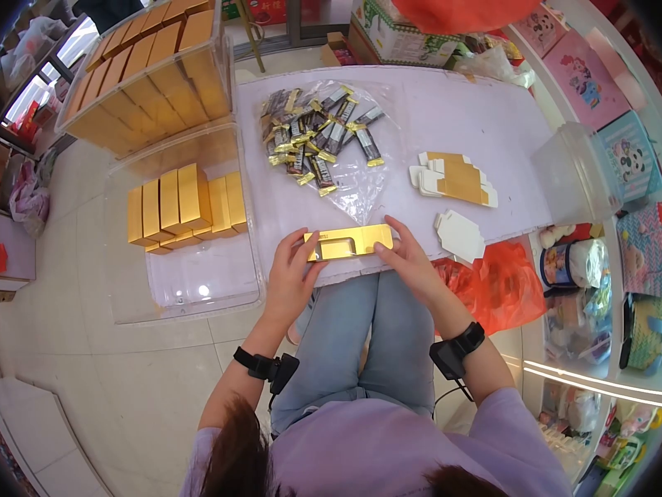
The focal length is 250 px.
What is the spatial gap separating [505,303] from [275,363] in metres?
0.875

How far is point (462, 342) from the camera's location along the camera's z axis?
326 mm

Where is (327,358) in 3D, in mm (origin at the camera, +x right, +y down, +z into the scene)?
(-6, 213, 461)

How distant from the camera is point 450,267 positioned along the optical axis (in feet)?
2.706

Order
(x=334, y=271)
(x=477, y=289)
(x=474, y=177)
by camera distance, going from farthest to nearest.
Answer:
1. (x=477, y=289)
2. (x=474, y=177)
3. (x=334, y=271)

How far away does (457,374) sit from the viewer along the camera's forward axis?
12.38 inches

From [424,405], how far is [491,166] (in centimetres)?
57.2

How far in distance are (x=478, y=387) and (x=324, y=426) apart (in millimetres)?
244

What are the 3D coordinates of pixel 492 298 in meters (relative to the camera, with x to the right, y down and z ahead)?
(0.658, 0.201, 0.870)

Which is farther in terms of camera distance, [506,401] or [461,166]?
[461,166]

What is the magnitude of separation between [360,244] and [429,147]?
276 mm

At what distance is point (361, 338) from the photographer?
492mm

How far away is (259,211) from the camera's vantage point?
436 millimetres

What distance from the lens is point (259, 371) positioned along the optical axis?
1.096 feet

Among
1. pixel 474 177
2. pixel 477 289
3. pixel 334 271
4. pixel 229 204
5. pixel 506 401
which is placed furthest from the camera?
pixel 477 289

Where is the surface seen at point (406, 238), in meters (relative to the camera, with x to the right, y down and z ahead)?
(0.119, -0.015, 0.389)

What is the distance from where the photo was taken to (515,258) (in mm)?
862

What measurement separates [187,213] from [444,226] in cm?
44.9

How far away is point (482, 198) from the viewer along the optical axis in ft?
1.511

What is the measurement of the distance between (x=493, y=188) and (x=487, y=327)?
615 millimetres

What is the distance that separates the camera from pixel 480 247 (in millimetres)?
455

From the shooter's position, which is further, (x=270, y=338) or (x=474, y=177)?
(x=474, y=177)
